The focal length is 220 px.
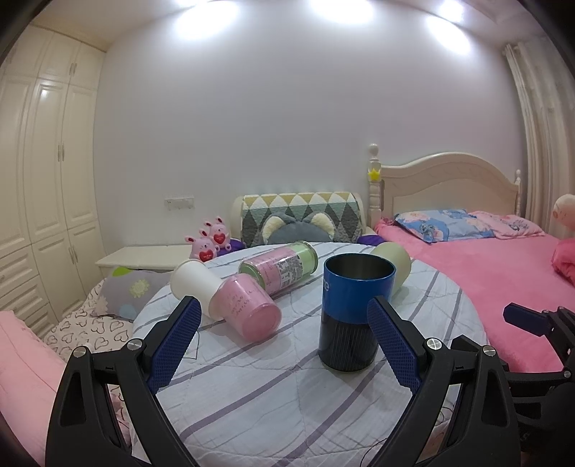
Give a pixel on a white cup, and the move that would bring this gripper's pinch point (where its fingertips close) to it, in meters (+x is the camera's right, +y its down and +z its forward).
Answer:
(194, 286), offset (-0.120, 0.034, 0.152)

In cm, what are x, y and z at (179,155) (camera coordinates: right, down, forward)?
(-70.2, -55.3, 132.6)

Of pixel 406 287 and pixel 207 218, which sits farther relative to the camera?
pixel 207 218

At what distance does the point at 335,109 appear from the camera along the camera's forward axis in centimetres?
119.1

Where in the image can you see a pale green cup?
[399, 265]

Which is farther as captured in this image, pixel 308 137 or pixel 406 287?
pixel 308 137

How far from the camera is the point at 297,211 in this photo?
1.196 meters

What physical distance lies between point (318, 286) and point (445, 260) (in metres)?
0.715

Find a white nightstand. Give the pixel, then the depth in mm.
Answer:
(144, 257), 1277 mm

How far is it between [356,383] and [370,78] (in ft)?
5.200

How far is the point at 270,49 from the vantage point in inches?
42.74

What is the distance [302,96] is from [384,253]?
1249mm

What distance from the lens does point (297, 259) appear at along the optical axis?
0.367 m

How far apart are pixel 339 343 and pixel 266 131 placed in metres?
1.318

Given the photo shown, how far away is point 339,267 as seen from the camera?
21.1cm

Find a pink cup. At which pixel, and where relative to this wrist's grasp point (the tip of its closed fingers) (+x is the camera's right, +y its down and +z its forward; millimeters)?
(248, 309), offset (-37, 45, 100)

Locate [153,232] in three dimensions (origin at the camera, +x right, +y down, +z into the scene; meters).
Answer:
(-0.991, -0.027, 1.498)

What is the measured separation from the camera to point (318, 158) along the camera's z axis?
128.8 centimetres

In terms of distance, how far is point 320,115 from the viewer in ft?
3.966

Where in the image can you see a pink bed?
(485, 287)

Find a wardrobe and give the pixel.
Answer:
(43, 180)

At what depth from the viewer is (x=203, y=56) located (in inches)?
43.67

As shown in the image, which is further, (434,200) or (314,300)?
(434,200)
